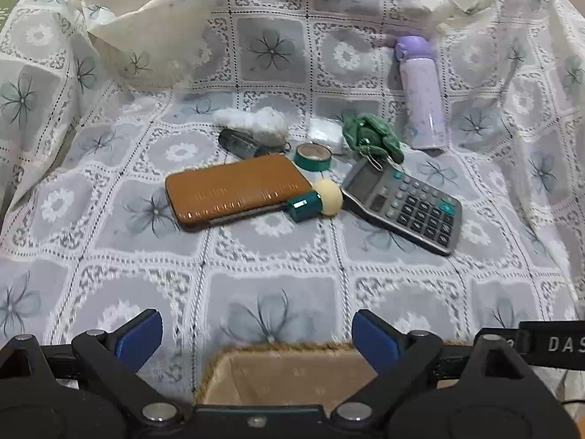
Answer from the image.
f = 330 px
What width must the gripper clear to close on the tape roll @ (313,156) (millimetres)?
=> 45
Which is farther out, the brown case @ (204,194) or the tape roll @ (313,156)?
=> tape roll
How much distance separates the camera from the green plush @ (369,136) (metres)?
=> 0.388
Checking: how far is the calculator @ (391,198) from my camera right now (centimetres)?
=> 34.6
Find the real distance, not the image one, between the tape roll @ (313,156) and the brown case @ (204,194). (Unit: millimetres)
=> 157
